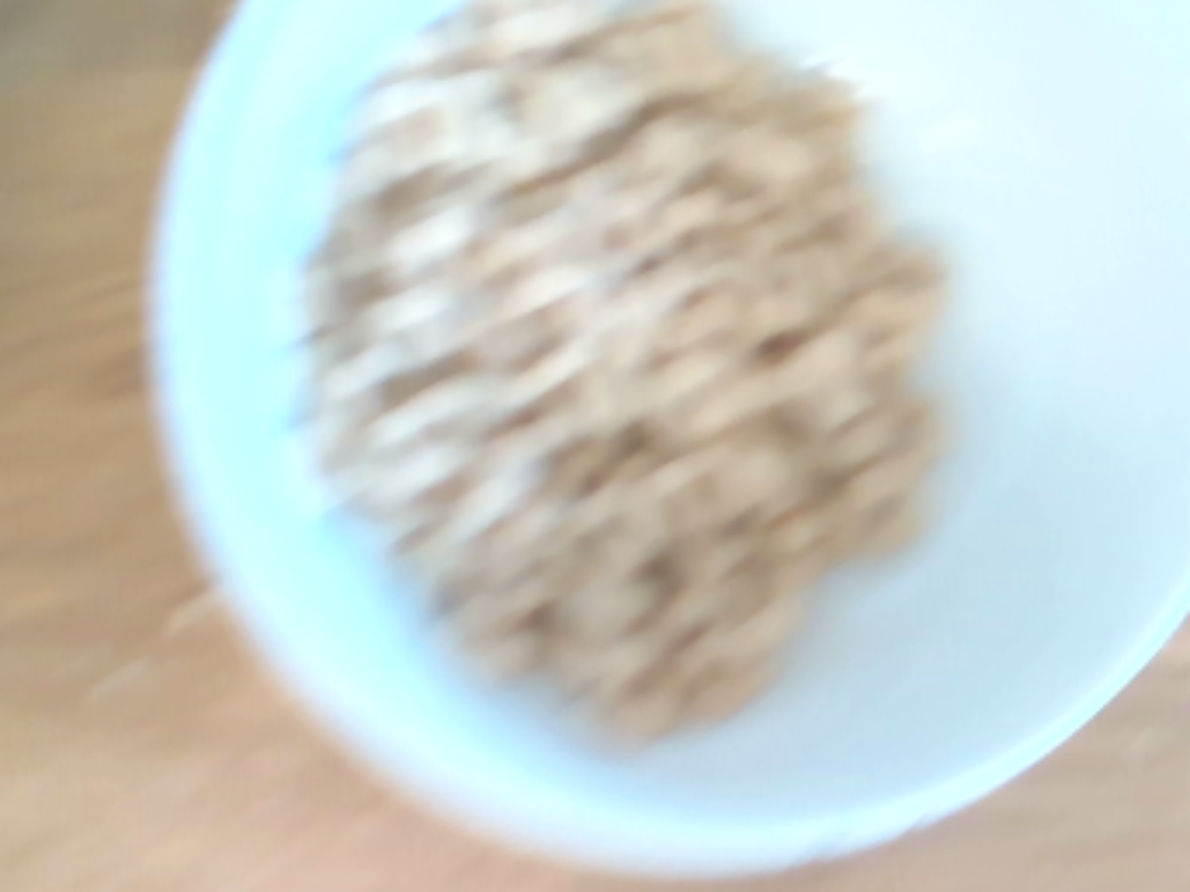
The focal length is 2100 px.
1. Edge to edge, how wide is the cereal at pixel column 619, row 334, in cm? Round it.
10 cm
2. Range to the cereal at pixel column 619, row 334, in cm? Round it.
32 cm
